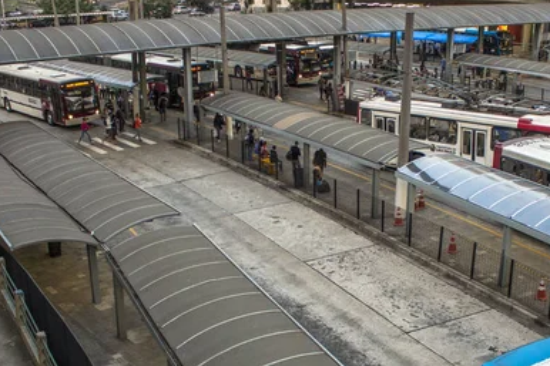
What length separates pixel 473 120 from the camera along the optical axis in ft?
97.5

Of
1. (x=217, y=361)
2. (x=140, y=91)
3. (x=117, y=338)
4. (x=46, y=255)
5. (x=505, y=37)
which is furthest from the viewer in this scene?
(x=505, y=37)

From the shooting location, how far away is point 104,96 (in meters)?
47.7

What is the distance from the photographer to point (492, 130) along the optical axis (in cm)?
2920

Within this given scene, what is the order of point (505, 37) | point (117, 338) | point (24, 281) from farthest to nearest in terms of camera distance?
point (505, 37), point (117, 338), point (24, 281)

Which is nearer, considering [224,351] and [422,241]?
[224,351]

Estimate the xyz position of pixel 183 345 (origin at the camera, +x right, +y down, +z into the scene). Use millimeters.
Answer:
(-1546, 2737, 12475)

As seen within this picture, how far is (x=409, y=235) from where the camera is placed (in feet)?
77.0

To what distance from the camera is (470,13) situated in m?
50.3

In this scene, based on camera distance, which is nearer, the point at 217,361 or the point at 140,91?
the point at 217,361

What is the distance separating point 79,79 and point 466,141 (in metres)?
22.0

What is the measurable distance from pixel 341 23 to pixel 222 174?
16.1 meters

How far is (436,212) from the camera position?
87.3ft

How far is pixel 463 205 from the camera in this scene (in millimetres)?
20657

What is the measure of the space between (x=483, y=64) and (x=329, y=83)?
986 centimetres

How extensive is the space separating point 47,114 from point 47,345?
31.2 m

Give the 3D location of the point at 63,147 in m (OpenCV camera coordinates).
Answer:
(-7.08, -1.18, 25.42)

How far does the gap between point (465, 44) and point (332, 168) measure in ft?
126

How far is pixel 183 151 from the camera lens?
36436 mm

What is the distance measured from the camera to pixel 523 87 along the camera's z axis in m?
48.7

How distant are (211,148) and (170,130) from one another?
19.7 ft

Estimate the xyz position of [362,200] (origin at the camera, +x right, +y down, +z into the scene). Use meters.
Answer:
(3.31, 0.64, 27.87)

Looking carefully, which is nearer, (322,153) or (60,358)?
(60,358)
